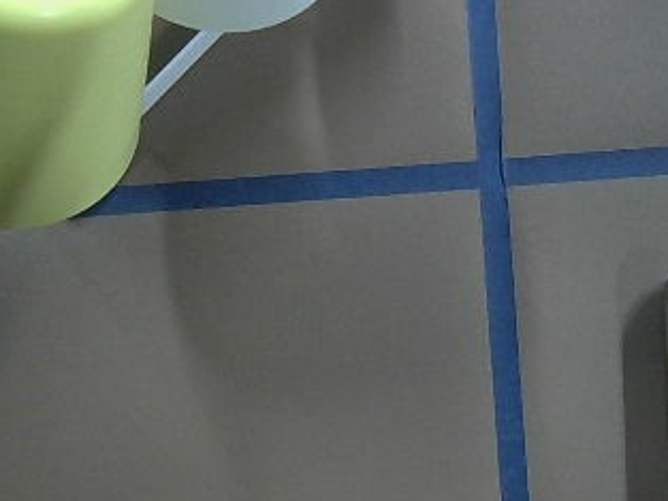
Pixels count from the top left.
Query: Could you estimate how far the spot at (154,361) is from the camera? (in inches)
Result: The camera is 13.8 inches from the spot at (154,361).
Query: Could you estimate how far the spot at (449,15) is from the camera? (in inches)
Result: Looks like 13.8 inches.
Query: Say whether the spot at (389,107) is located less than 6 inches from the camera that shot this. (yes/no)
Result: No.
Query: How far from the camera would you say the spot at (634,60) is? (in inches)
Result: I'd estimate 13.7 inches.
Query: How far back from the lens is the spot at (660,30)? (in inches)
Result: Depth: 13.7 inches.
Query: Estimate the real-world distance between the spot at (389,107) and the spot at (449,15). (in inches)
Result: ~1.5 inches
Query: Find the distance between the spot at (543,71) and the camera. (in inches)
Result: 13.7 inches or so.
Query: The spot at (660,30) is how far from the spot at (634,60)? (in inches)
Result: Around 0.5 inches, point to point.
